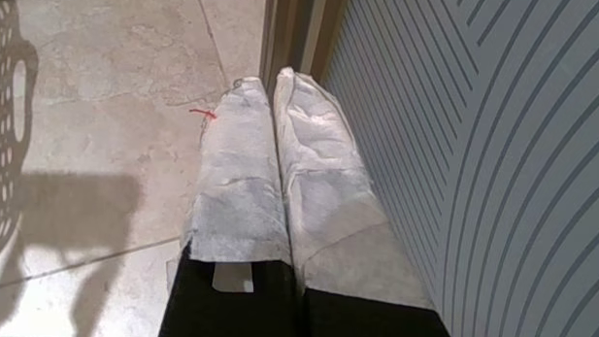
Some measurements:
The spot at column 171, row 172 sits 0.71 m from the camera.
Out of the spot at column 98, row 69 and the spot at column 489, row 42, the one further from the camera is the spot at column 98, row 69.
The camera is separated from the spot at column 533, row 20 by 0.25 m.
